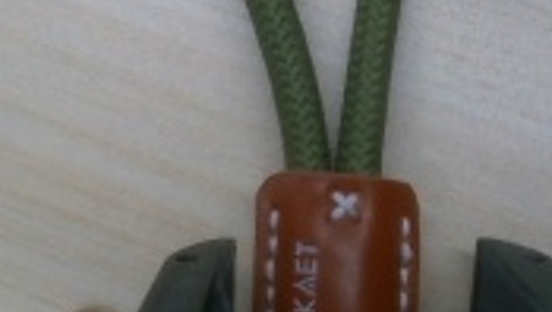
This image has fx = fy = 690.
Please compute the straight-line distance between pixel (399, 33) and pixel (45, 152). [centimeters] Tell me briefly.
Taking depth into account, pixel (399, 33) and pixel (45, 152) are 6.5 centimetres apart.
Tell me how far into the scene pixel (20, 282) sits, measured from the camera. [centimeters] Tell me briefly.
Along the camera's viewing axis, pixel (20, 282) is 12.2 centimetres out.
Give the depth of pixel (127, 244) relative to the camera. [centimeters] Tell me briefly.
From the viewpoint of this photo, pixel (127, 244) is 12.0 centimetres away.
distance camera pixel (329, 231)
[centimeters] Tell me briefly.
Pixel (329, 231) lies at roughly 10.0 centimetres from the camera.
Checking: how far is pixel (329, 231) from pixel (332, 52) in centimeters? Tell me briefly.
Straight-line distance, pixel (329, 231) to pixel (332, 52): 3.4 centimetres.
